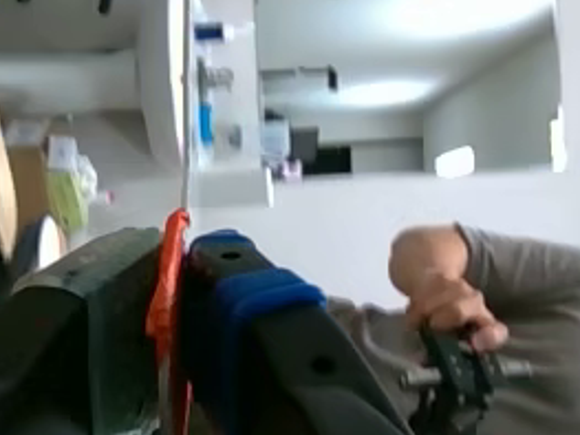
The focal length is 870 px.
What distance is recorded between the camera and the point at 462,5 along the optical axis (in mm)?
2504

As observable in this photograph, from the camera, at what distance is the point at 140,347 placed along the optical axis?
11.4 cm

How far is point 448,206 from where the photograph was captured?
7.976 ft

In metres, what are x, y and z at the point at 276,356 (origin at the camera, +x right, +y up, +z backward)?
(-0.002, -0.015, -0.092)

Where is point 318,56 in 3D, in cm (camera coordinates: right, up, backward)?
(8.7, 50.5, -273.2)

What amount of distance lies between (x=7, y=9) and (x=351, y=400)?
2.462 metres

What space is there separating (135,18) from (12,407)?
2.380 m

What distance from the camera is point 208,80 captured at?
2411 millimetres

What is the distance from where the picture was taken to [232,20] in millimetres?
2455

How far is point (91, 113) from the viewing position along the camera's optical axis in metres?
2.365

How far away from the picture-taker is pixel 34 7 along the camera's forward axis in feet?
7.701

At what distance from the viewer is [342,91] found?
8.659ft

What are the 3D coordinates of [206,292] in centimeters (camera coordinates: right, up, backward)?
(-1.1, -0.9, -10.9)

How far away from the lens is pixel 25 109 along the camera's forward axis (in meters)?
2.284

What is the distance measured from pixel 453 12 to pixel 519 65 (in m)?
0.252

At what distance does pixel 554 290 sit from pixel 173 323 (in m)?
1.013
